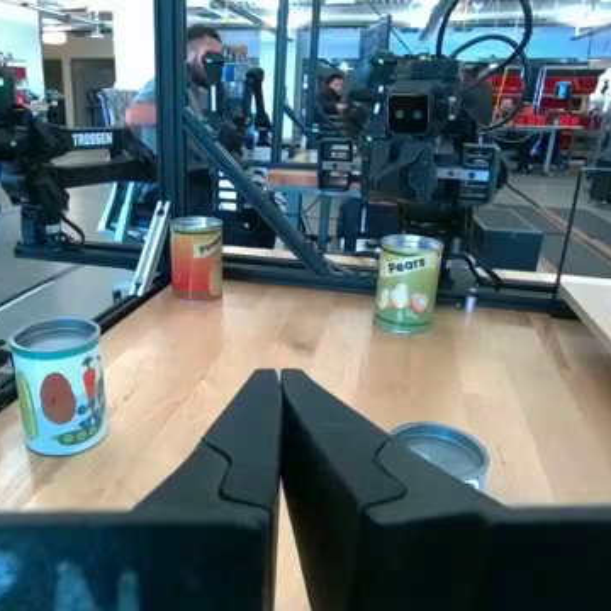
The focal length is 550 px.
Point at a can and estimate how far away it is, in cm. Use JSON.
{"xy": [55, 347], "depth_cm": 41.0}
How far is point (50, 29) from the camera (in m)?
4.230
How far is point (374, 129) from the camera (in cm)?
58.7
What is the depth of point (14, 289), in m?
3.375
